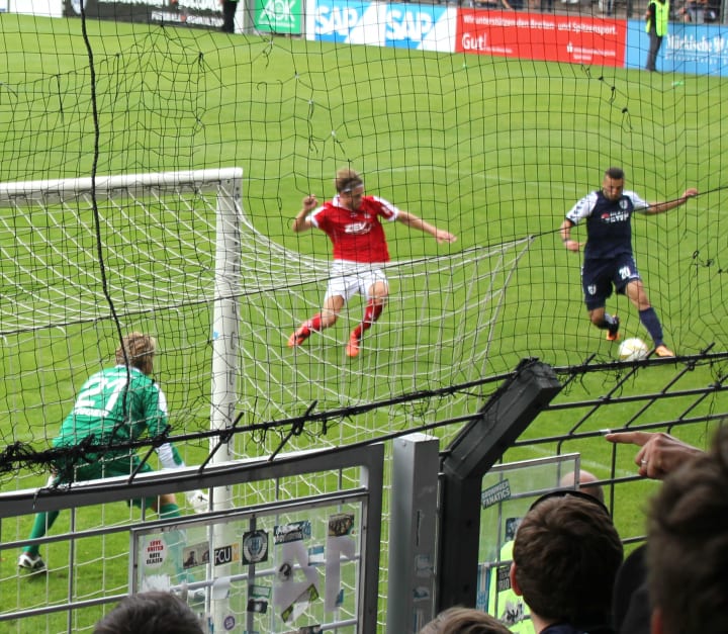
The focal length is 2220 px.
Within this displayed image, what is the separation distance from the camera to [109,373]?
9.85 m

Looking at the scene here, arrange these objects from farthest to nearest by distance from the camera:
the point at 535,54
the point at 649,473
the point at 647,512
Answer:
the point at 535,54 > the point at 649,473 > the point at 647,512

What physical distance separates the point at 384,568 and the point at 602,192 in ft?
26.9

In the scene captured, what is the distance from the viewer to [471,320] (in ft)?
47.1

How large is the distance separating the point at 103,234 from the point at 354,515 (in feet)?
32.8

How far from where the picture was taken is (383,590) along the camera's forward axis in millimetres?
9914

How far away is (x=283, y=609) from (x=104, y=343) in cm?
921

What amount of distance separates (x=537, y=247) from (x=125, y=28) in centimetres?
488

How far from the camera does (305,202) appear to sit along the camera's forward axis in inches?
533

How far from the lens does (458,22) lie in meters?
17.1

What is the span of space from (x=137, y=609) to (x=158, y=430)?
3088mm

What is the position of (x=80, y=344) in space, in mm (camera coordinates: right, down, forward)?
(-2131, 205, 16687)

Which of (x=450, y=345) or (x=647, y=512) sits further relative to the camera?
(x=450, y=345)

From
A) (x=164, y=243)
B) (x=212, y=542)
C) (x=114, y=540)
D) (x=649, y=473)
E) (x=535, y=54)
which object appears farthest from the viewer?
(x=535, y=54)

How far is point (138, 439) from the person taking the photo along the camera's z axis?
6.52 metres

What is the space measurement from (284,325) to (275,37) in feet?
13.7

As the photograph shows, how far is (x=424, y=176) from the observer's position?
27.6 m

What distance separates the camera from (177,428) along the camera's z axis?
7.06 meters

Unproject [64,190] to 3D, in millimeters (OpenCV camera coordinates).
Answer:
(-1290, -544, 9555)

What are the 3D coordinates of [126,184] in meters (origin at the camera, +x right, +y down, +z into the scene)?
(-1.07, -0.60, 10.01)

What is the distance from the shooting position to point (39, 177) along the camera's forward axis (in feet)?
73.7

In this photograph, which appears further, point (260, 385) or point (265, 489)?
point (260, 385)

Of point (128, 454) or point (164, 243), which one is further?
point (164, 243)
